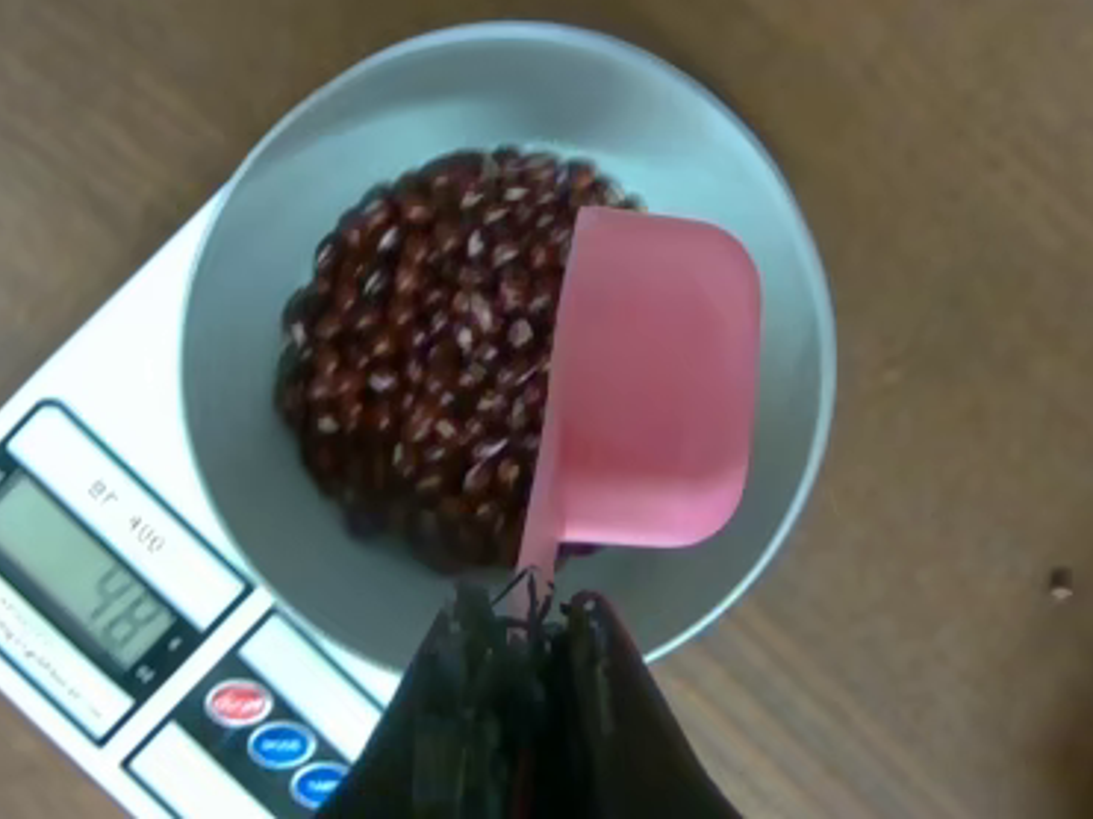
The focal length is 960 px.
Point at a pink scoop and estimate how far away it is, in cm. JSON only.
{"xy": [643, 464], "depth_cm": 11.3}
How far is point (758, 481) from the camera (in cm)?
18.6
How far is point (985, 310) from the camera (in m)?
0.273
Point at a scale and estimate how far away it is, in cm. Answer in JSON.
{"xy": [66, 564], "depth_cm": 22.8}
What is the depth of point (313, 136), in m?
0.180
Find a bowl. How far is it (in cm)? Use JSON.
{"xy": [484, 83], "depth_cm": 19.0}
